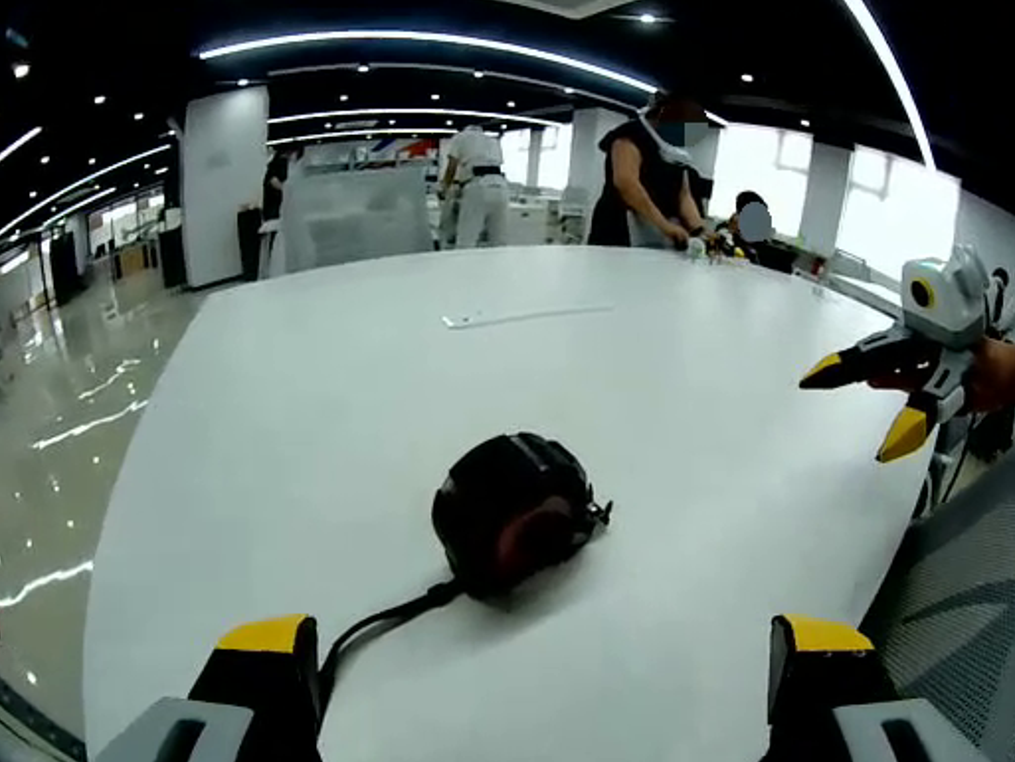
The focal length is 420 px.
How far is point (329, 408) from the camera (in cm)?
36.9
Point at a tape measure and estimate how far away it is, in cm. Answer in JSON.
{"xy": [513, 513], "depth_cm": 19.3}
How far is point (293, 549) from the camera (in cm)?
22.9
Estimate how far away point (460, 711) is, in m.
0.166
